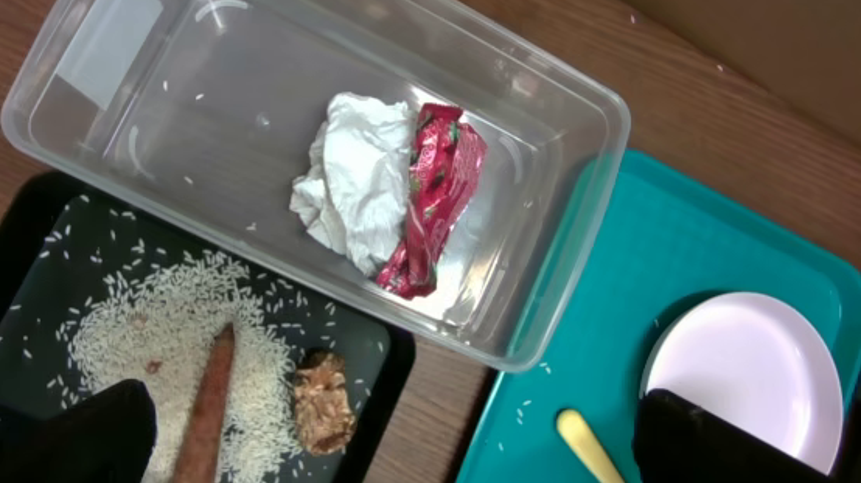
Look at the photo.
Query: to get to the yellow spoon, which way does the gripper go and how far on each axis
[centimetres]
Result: right by 13.7 cm / down by 23.8 cm / forward by 21.3 cm
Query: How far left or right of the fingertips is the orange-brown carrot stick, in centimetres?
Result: left by 13.2 cm
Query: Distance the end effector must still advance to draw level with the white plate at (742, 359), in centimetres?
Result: 26.1 cm
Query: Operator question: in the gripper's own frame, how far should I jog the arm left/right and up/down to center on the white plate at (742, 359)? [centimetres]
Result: right by 29.2 cm / down by 21.1 cm
